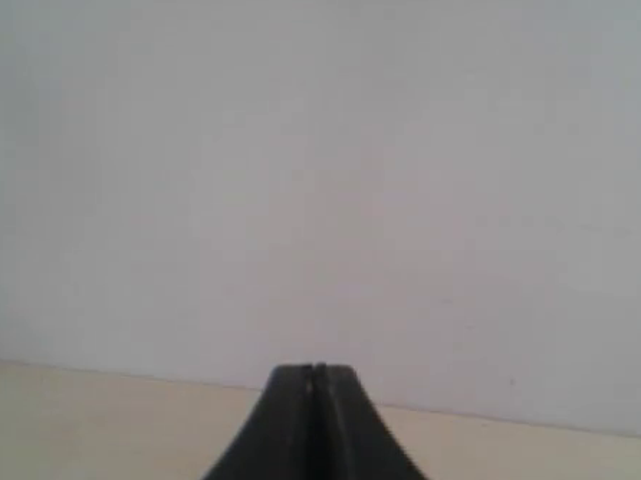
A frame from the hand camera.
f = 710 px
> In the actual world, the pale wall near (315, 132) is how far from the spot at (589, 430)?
Approx. 41.4 cm
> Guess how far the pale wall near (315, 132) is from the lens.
Approx. 61.4 cm
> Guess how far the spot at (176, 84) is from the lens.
Approx. 60.3 cm
